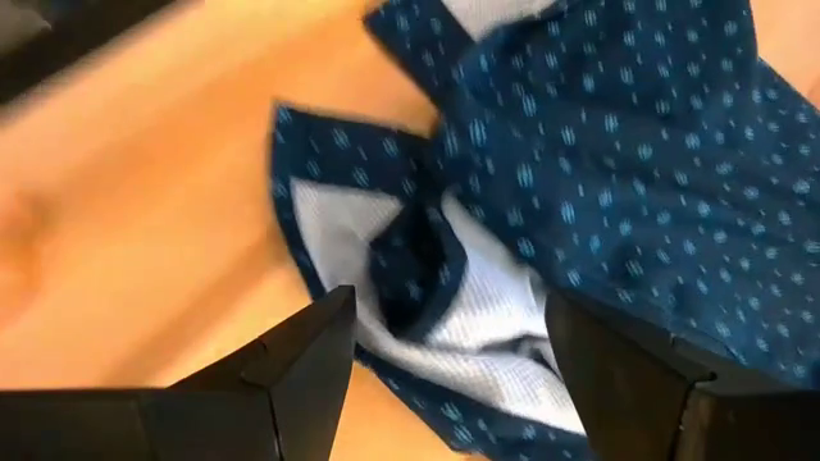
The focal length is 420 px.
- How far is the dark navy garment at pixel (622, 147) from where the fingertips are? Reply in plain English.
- 0.103 metres away.
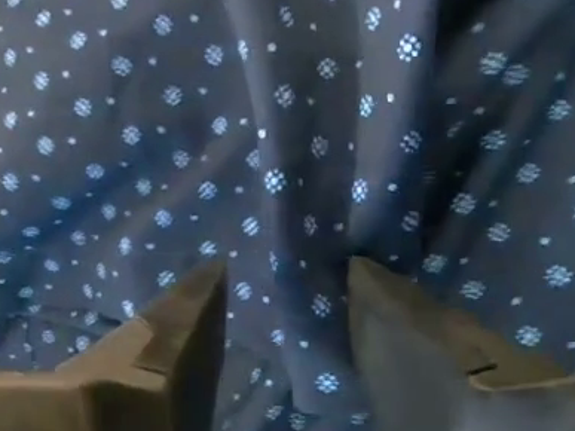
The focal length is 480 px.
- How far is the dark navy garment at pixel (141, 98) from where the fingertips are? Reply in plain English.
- 0.060 metres away.
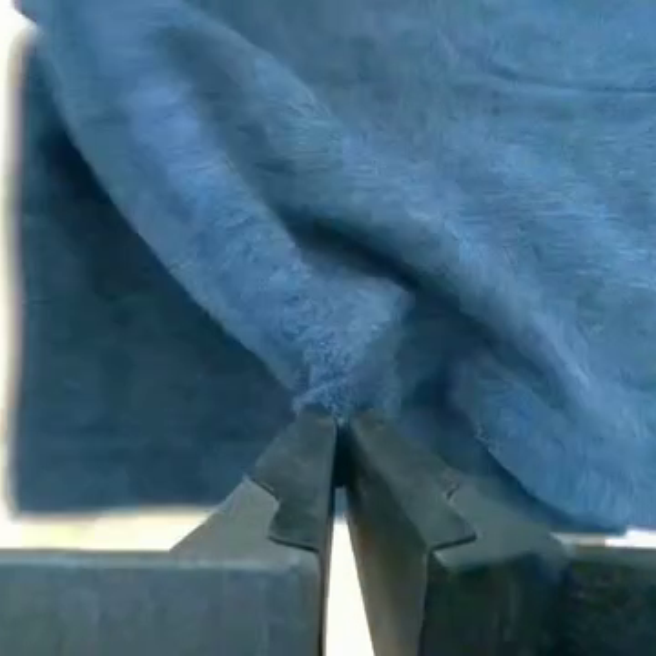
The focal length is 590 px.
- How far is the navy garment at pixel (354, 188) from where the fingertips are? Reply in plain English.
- 0.063 metres away.
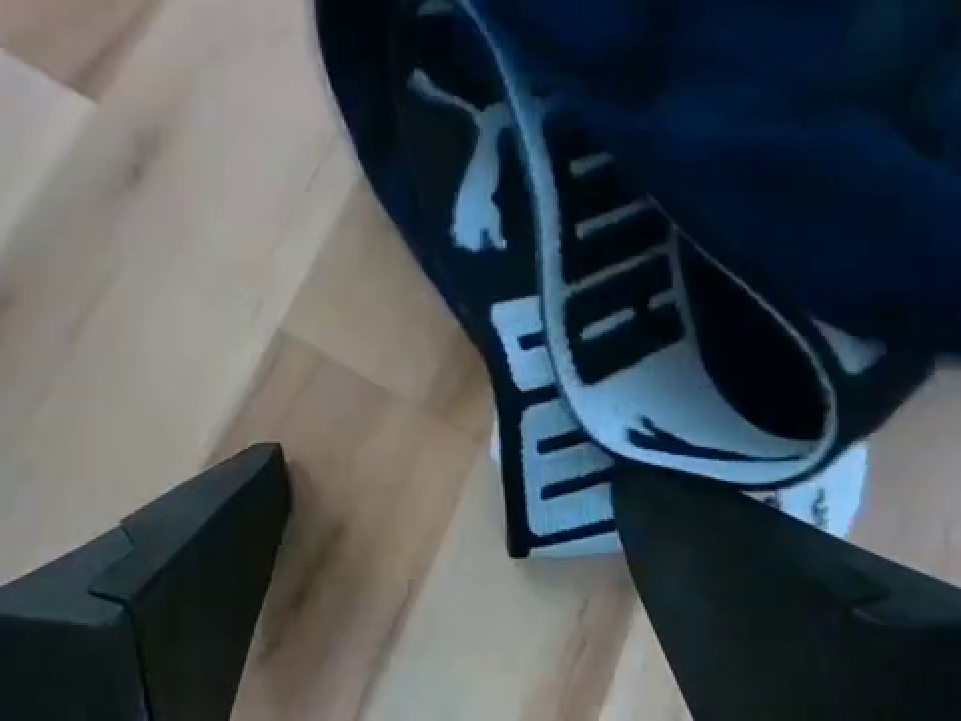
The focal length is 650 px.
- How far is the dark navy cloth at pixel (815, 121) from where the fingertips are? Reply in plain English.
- 0.070 metres away.
